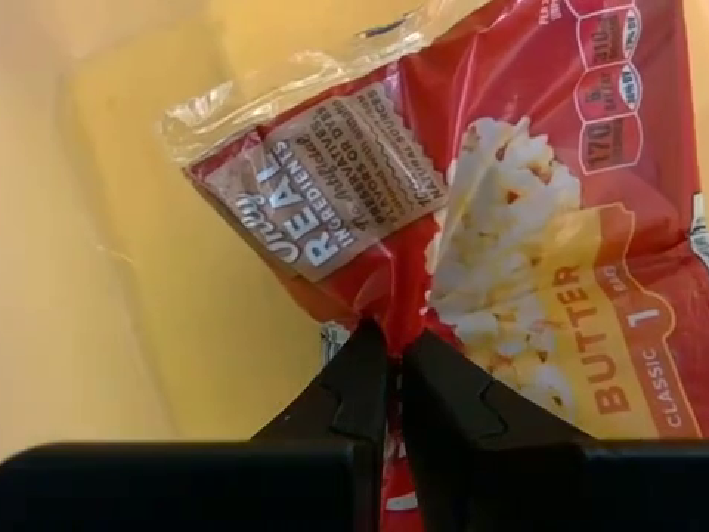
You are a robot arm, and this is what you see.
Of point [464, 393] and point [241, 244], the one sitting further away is point [241, 244].
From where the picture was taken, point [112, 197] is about 5.1 inches away.
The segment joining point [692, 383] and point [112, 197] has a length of 5.7 inches.
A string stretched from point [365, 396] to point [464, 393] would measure 0.6 inches.
